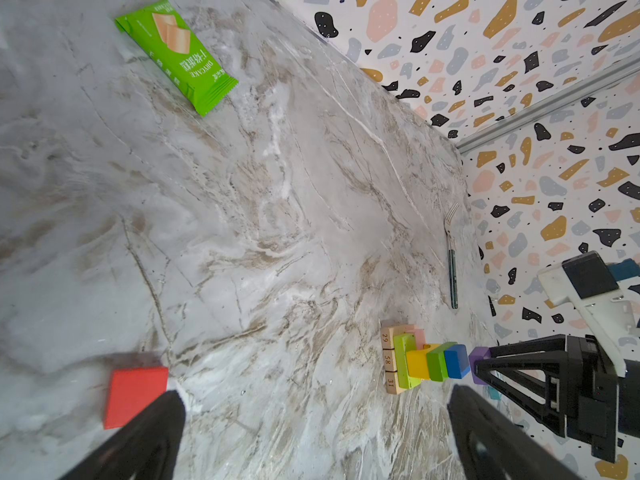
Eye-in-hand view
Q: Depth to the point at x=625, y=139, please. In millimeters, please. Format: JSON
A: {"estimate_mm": 600}
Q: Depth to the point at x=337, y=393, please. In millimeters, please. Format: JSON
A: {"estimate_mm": 289}
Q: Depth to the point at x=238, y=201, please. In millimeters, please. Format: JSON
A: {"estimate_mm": 259}
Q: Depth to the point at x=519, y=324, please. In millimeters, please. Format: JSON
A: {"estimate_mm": 713}
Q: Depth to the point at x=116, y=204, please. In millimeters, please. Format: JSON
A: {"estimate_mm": 192}
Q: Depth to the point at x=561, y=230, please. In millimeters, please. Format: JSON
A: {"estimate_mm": 664}
